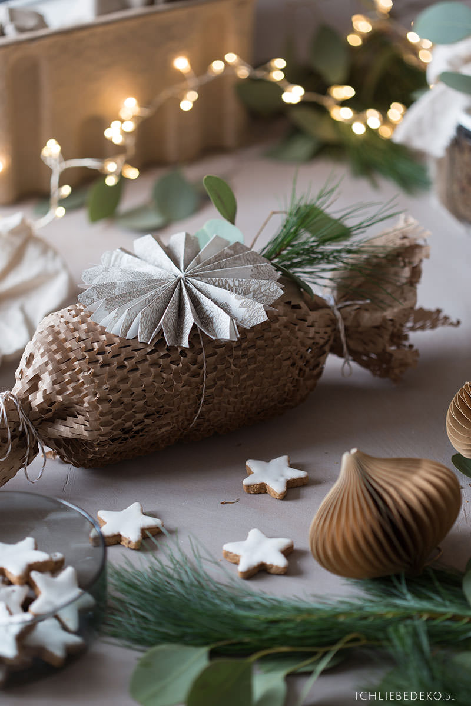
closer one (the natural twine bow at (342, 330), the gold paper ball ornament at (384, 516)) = gold paper ball ornament
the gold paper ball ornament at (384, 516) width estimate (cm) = 8
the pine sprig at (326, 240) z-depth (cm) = 70
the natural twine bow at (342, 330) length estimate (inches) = 2
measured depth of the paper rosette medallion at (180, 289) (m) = 0.65
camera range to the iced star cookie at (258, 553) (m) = 0.60
